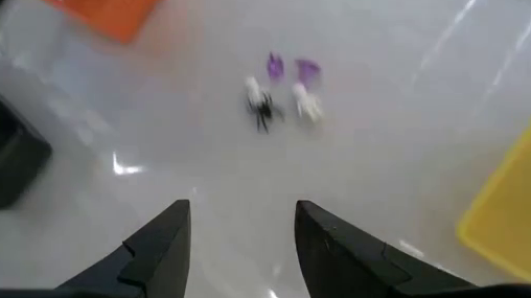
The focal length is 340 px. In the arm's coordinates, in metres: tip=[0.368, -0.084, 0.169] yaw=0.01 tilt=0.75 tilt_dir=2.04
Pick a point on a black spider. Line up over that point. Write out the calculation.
Black spider: pixel (263, 110)
Spot straight below the gripper: (319, 250)
Gap right in the picture ≈ -0.037 m
Gap up in the picture ≈ 0.118 m
Picture right, in the arm's axes = (cos(yaw), sin(yaw)) = (cos(0.01), sin(0.01)) = (1.000, 0.010)
Picture up, in the arm's axes = (-sin(yaw), cos(yaw)) = (-0.010, 1.000)
Move = gap right × picture right + gap up × picture up = -0.037 × (1.000, 0.010) + 0.118 × (-0.010, 1.000) = (-0.038, 0.118) m
Goal = tip + move = (0.368, -0.084) + (-0.038, 0.118) = (0.330, 0.034) m
Length of the move = √((-0.038)² + 0.118²) = 0.124 m
Lined up already (within 0.02 m)? 0.124 ≥ 0.02, so no
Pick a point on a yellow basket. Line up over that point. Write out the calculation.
Yellow basket: pixel (507, 225)
Spot straight below the gripper: (319, 250)
Gap right in the picture ≈ 0.120 m
Gap up in the picture ≈ 0.013 m
Picture right, in the arm's axes = (cos(yaw), sin(yaw)) = (cos(0.01), sin(0.01)) = (1.000, 0.010)
Picture up, in the arm's axes = (-sin(yaw), cos(yaw)) = (-0.010, 1.000)
Move = gap right × picture right + gap up × picture up = 0.120 × (1.000, 0.010) + 0.013 × (-0.010, 1.000) = (0.120, 0.014) m
Goal = tip + move = (0.368, -0.084) + (0.120, 0.014) = (0.488, -0.070) m
Length of the move = √(0.120² + 0.014²) = 0.121 m
Lined up already (within 0.02 m)? 0.121 ≥ 0.02, so no
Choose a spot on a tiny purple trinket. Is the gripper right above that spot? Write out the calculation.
Tiny purple trinket: pixel (275, 63)
Spot straight below the gripper: (319, 250)
Gap right in the picture ≈ -0.025 m
Gap up in the picture ≈ 0.165 m
Picture right, in the arm's axes = (cos(yaw), sin(yaw)) = (cos(0.01), sin(0.01)) = (1.000, 0.010)
Picture up, in the arm's axes = (-sin(yaw), cos(yaw)) = (-0.010, 1.000)
Move = gap right × picture right + gap up × picture up = -0.025 × (1.000, 0.010) + 0.165 × (-0.010, 1.000) = (-0.027, 0.165) m
Goal = tip + move = (0.368, -0.084) + (-0.027, 0.165) = (0.341, 0.081) m
Length of the move = √((-0.027)² + 0.165²) = 0.167 m
Lined up (within 0.02 m)? 0.167 ≥ 0.02, so no
